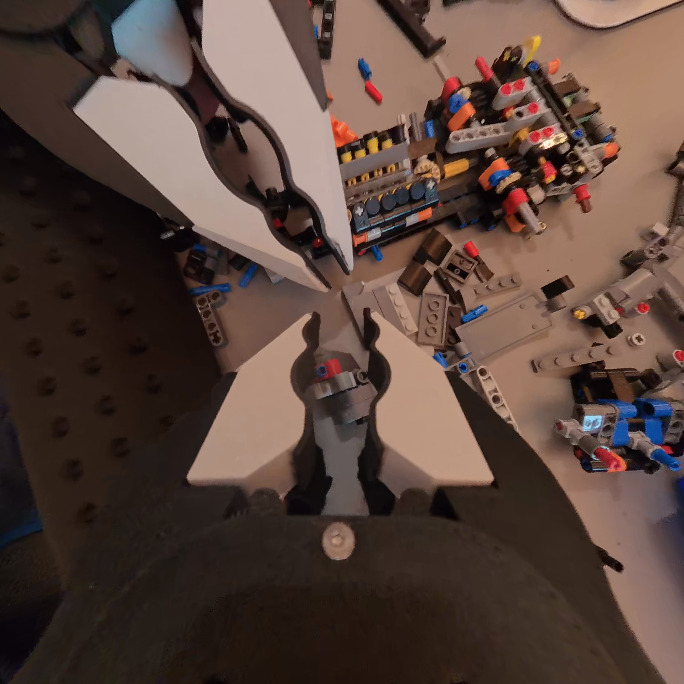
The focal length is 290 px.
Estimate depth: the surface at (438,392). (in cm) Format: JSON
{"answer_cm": 8.6}

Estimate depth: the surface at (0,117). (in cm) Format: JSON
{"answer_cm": 16.4}

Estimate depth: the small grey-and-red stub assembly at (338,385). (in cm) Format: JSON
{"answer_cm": 14.1}

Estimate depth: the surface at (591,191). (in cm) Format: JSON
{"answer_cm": 18.8}

